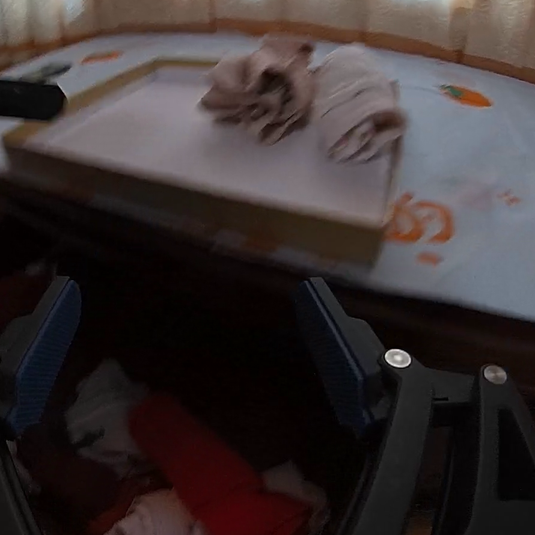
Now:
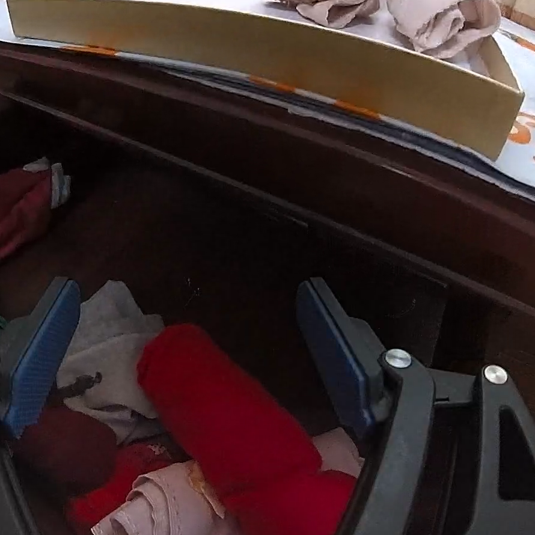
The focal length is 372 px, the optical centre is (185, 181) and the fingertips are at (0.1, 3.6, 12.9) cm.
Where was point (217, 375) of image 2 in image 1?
[187, 426]
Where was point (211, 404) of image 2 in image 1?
[182, 446]
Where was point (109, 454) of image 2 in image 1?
[113, 487]
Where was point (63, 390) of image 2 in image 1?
[75, 443]
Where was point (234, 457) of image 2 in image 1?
[199, 481]
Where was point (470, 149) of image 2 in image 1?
[348, 265]
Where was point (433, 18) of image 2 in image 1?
[346, 133]
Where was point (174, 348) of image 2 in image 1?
[155, 407]
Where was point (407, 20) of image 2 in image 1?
[326, 134]
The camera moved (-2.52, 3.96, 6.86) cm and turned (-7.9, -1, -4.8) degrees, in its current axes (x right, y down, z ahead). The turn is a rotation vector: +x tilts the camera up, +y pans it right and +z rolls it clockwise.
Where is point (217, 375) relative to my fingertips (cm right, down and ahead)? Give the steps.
Match in image 1: (187, 426)
Lens distortion: too large to triangulate
Depth by eye ≈ 18.2 cm
Right of the camera ≈ 1.7 cm
Down from the camera ≈ 10.6 cm
Offset = (right, down, depth) - fingertips = (1.7, 10.6, 18.2) - (0.1, 3.6, 12.9) = (1.6, 7.0, 5.3) cm
Between the fingers? no
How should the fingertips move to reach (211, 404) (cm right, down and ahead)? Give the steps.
Match in image 1: (182, 446)
Lens distortion: too large to triangulate
Depth by eye ≈ 16.6 cm
Right of the camera ≈ 1.4 cm
Down from the camera ≈ 11.5 cm
Offset = (right, down, depth) - fingertips = (1.4, 11.5, 16.6) - (0.1, 3.6, 12.9) = (1.3, 7.9, 3.7) cm
Between the fingers? no
